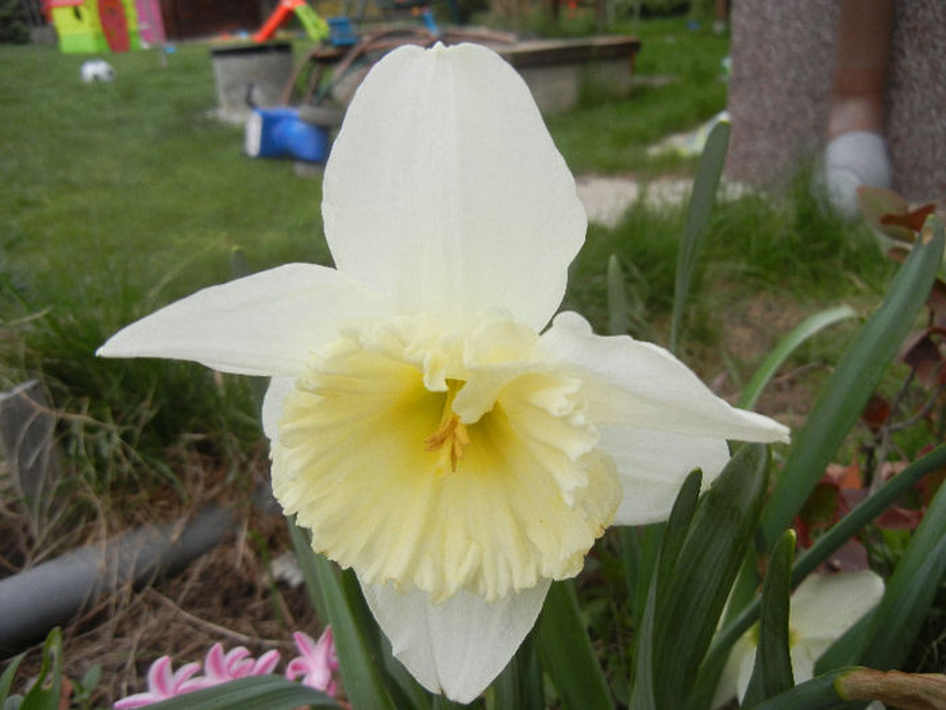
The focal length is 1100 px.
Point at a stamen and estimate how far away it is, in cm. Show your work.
Pixel: (449, 430)
Edge pixels: (450, 469), (452, 380)
Span in the image = √((452 - 450)² + (469 - 380)²) = 89 px
Actual span ≈ 1.3 cm
Depth = focal length · actual span / span in the image = 1100 · 1.3 / 89 = 16.1 cm
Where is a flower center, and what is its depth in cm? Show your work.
Pixel: (442, 459)
Edge pixels: (283, 418), (615, 505)
Span in the image = √((615 - 283)² + (505 - 418)²) = 343 px
Actual span ≈ 5.1 cm
Depth = focal length · actual span / span in the image = 1100 · 5.1 / 343 = 16.4 cm
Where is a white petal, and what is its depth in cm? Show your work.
Pixel: (252, 321)
Edge pixels: (97, 353), (376, 296)
Span in the image = √((376 - 97)² + (353 - 296)²) = 285 px
Actual span ≈ 4.2 cm
Depth = focal length · actual span / span in the image = 1100 · 4.2 / 285 = 16.2 cm
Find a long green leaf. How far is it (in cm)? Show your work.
Pixel: (708, 571)
Edge pixels: (660, 706), (754, 444)
Span in the image = √((754 - 660)² + (706 - 444)²) = 278 px
Actual span ≈ 4.7 cm
Depth = focal length · actual span / span in the image = 1100 · 4.7 / 278 = 18.6 cm
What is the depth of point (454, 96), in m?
0.16
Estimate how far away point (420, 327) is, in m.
0.16
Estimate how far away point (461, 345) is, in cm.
15.7
